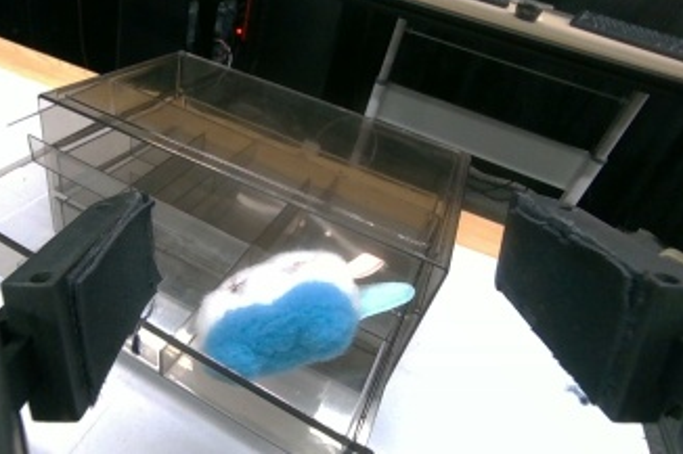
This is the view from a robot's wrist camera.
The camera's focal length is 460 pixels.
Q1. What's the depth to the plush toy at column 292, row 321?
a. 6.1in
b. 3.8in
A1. a.

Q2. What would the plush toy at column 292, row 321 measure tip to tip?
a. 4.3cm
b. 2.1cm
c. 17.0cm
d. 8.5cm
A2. d.

